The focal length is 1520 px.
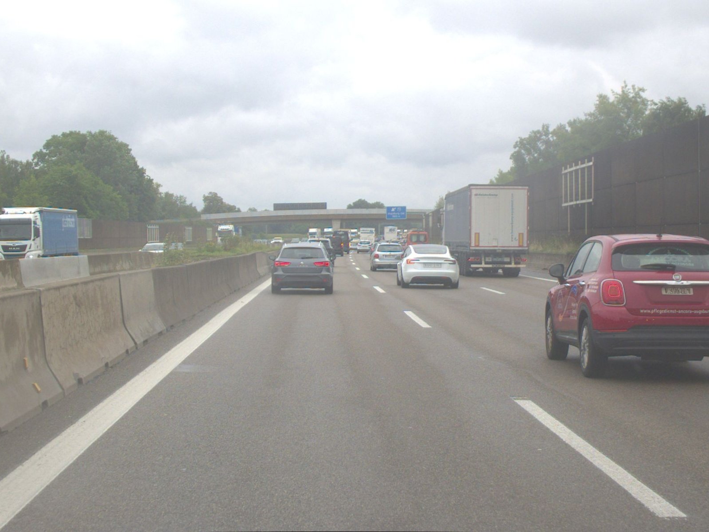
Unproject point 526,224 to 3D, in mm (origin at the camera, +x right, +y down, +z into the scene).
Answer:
(7223, -1702, 63906)

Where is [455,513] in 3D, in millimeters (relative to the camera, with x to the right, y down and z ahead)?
(543, 1318, 8158)

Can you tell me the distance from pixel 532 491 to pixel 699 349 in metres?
6.17

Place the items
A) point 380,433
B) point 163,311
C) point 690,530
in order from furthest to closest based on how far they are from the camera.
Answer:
point 163,311 → point 380,433 → point 690,530

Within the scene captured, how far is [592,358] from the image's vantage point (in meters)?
17.8

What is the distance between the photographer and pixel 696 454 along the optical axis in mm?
10679

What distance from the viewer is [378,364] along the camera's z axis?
58.7ft

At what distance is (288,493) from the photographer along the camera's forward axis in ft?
28.9

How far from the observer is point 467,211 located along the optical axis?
64.0 metres

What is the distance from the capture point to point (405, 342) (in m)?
21.4

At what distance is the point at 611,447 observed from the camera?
11.0 metres

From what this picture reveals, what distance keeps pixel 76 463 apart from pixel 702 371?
7.32 m

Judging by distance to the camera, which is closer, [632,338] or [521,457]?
[521,457]

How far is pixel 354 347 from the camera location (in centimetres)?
2030

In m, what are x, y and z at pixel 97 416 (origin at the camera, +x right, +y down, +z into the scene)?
(-2.09, 1.22, 12.33)

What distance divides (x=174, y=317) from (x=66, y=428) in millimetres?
12101

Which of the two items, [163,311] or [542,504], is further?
[163,311]

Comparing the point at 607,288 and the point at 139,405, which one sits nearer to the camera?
the point at 139,405

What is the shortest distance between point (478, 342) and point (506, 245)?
42726 mm

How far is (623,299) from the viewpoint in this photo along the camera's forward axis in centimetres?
1523

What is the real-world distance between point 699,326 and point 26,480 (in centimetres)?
781

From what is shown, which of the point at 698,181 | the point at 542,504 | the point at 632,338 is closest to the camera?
the point at 542,504

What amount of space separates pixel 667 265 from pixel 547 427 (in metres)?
3.60
